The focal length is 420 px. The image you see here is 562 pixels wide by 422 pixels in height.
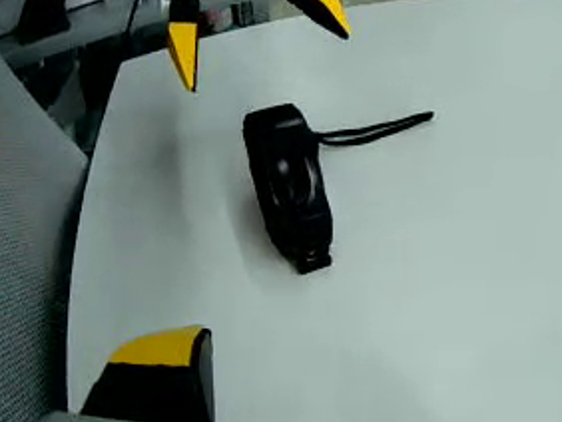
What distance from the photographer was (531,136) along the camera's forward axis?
33.8 centimetres

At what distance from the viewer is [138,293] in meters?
0.296

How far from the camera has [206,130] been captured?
43.6cm

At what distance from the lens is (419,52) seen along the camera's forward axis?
1.636 ft

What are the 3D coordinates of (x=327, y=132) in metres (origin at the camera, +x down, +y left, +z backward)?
(-0.075, -0.044, -0.398)

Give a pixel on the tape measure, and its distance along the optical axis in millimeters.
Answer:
(289,180), 260 millimeters

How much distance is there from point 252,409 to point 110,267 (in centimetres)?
16.2

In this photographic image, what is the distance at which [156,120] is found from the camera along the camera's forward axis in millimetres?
472

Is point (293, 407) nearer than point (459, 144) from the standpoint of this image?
Yes

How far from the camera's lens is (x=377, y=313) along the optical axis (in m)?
0.250

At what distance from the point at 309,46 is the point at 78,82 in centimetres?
136.3

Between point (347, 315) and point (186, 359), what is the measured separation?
0.160 m

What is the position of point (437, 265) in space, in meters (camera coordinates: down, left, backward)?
(0.039, -0.102, -0.265)

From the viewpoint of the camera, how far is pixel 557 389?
18.3 cm

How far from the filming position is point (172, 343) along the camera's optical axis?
0.384ft

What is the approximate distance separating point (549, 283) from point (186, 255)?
0.838ft

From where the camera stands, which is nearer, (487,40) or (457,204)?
(457,204)

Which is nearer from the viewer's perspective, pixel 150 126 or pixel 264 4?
pixel 150 126
